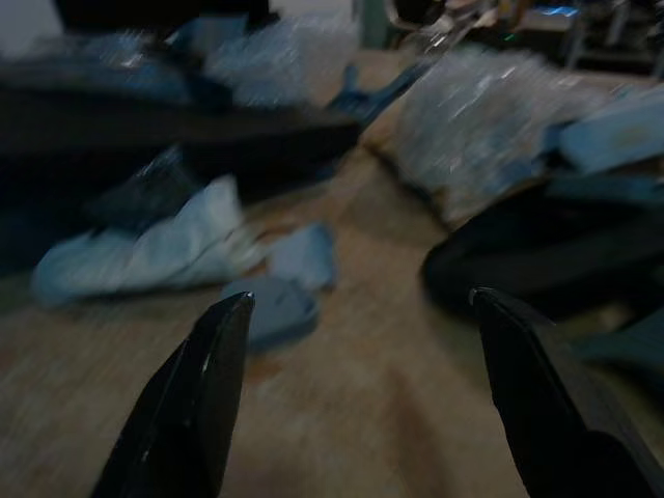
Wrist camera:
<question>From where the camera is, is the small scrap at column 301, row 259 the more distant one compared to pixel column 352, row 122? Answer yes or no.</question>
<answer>No.</answer>
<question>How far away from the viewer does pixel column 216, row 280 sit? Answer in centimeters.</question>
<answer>The depth is 18.8 centimeters.</answer>
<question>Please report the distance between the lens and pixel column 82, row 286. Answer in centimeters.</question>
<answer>Looks like 18.1 centimeters.</answer>
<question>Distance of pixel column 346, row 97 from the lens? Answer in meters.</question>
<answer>0.306 meters.</answer>
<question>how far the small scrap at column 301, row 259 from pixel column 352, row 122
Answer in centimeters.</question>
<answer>It's about 11.4 centimeters.</answer>
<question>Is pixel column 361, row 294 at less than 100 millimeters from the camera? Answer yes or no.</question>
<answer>No.</answer>
